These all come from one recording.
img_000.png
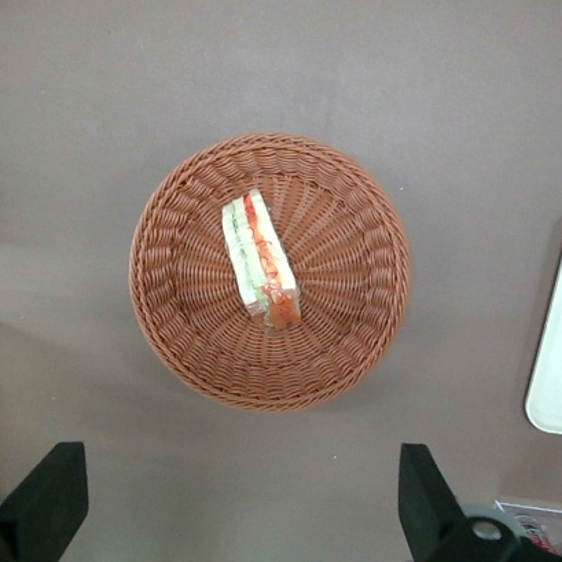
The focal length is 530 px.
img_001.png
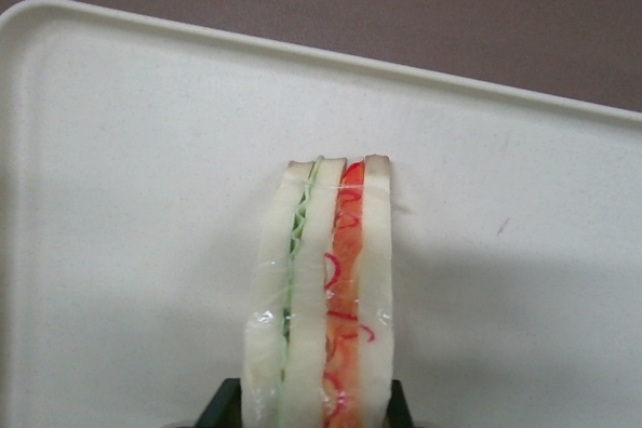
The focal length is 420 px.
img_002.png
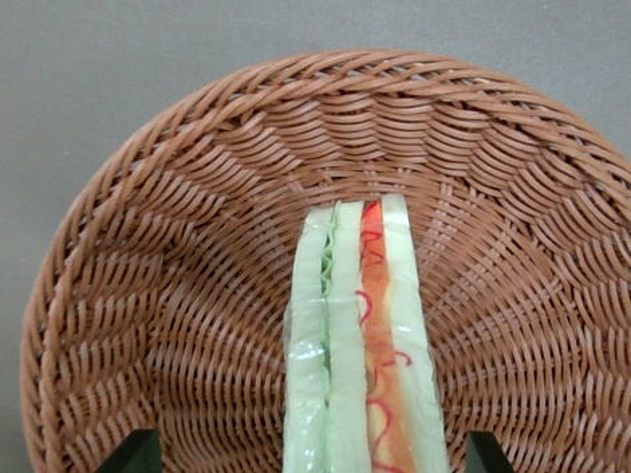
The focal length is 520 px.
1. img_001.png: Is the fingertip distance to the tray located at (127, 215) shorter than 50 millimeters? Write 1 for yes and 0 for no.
0
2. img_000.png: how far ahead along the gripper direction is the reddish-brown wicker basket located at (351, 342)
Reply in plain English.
The reddish-brown wicker basket located at (351, 342): 418 millimeters.
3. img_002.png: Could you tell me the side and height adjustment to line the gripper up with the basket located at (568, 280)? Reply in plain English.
114 millimeters to the right and 35 millimeters up should do it.
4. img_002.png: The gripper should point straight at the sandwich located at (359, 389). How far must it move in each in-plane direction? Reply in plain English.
13 millimeters to the right and 14 millimeters up in the gripper frame.
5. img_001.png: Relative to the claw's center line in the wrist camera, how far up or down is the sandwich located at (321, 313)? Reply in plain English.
Offset is 39 millimeters up.
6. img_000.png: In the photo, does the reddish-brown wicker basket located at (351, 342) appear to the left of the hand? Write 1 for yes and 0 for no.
0
